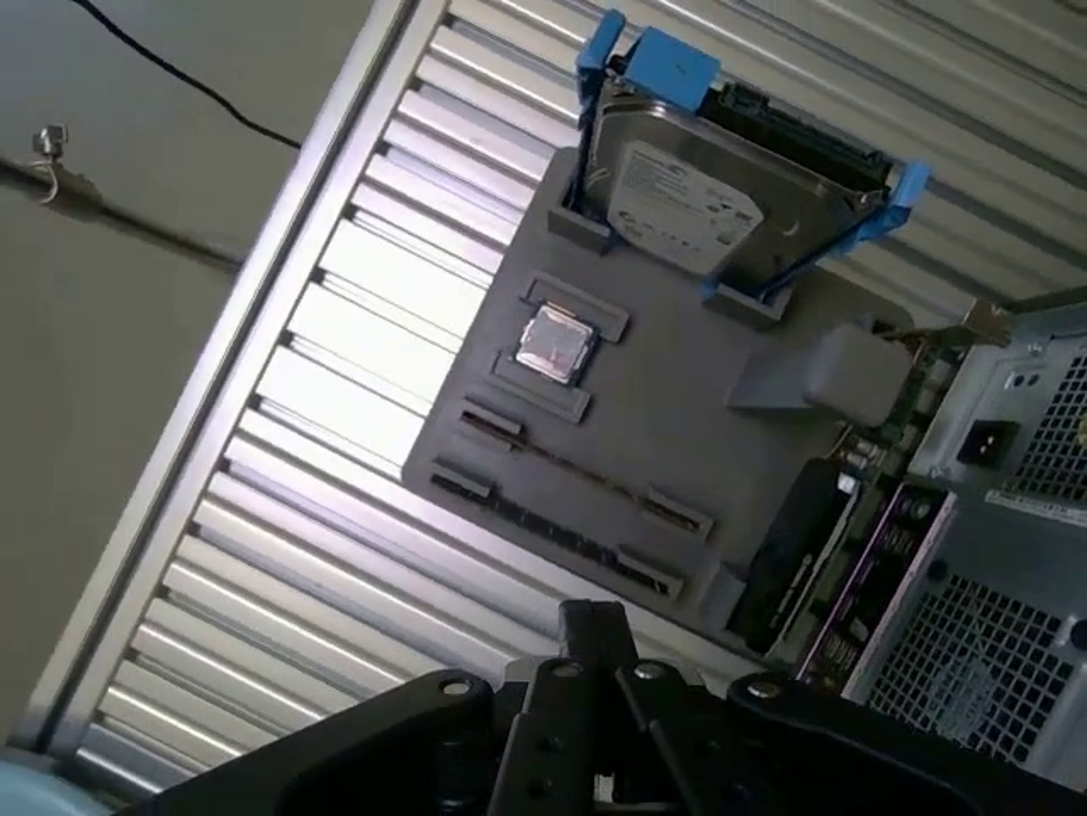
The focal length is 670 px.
**Question:** Would you say the processor chip at (556, 340) is wider than 2 centimetres?
**Answer:** yes

